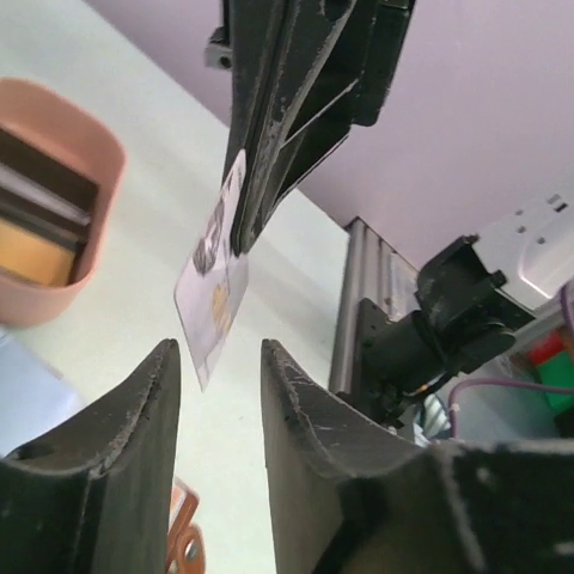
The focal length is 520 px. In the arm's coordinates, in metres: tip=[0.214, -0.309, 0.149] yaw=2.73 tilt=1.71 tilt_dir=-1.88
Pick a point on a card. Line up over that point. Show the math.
Card: at (209, 289)
Where the gripper would land: (32, 530)
Gap right in the picture ~ -0.006 m, ignoring height (the point only appears right of the landing spot because of the viewpoint)
Gap up in the picture ~ 0.020 m
Picture right, in the arm's axes = (cos(yaw), sin(yaw)) = (cos(2.73), sin(2.73)) = (-0.916, 0.400)
Picture up, in the arm's axes = (-sin(yaw), cos(yaw)) = (-0.400, -0.916)
Move = gap right * picture right + gap up * picture up = -0.006 * (-0.916, 0.400) + 0.020 * (-0.400, -0.916) = (-0.003, -0.021) m
New position = tip + move = (0.214, -0.309) + (-0.003, -0.021) = (0.211, -0.330) m
Length of the move = sqrt((-0.003)**2 + (-0.021)**2) = 0.021 m
Lined up already (within 0.02 m)? 0.021 >= 0.02, so no
